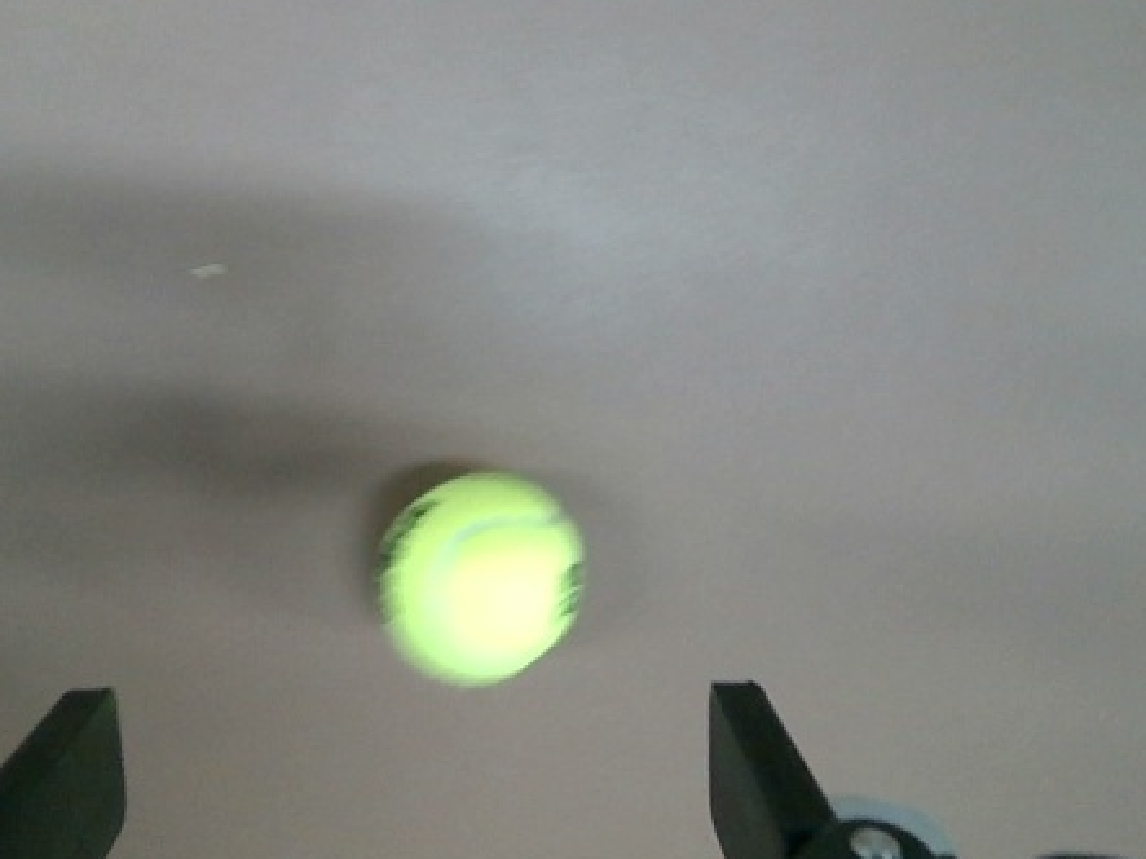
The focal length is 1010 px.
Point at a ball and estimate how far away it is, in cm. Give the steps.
Pixel: (479, 557)
Edges: (479, 474), (479, 684)
Apparent size = 684 − 474 = 210 px
True size ≈ 7.1 cm
Depth = focal length × true size ÷ apparent size = 1010 × 7.1 ÷ 210 = 34.1 cm
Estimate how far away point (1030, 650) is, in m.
0.407
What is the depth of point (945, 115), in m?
0.378
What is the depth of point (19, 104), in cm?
34.6
